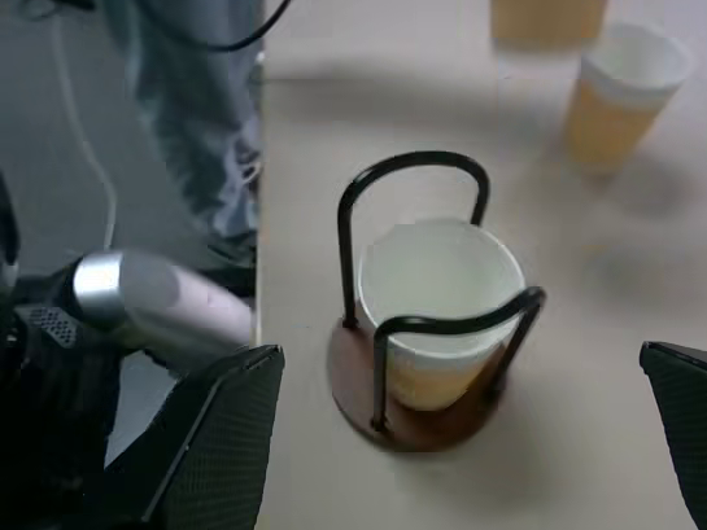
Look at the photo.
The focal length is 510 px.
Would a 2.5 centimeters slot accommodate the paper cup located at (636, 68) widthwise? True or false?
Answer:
False
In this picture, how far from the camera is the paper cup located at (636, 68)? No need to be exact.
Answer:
About 0.38 meters.
